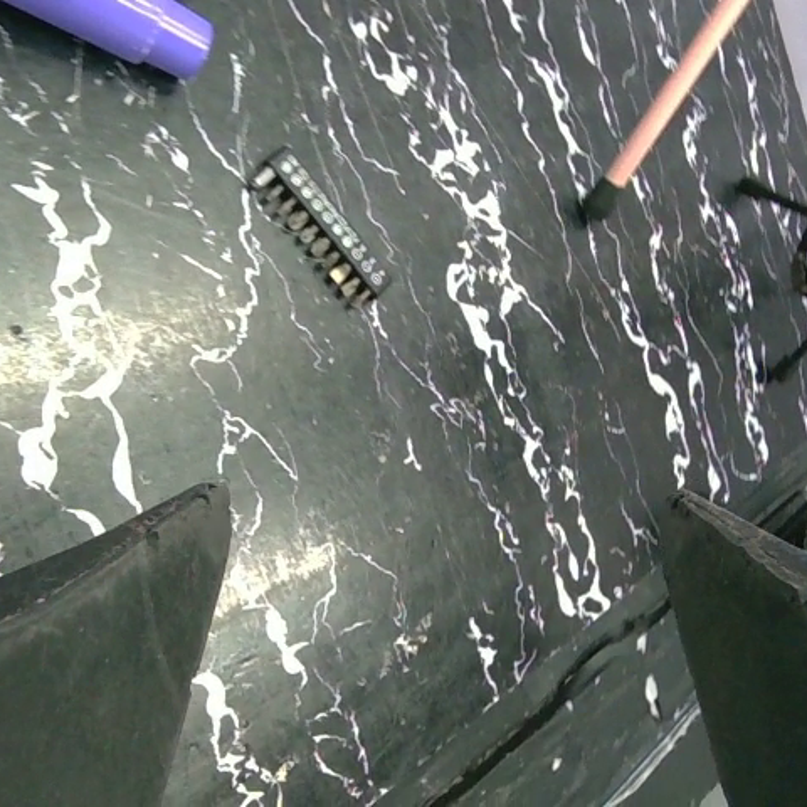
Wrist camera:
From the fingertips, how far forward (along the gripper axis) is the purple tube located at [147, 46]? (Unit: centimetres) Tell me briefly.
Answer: Roughly 19.7cm ahead of the tips.
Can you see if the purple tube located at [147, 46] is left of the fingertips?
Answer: yep
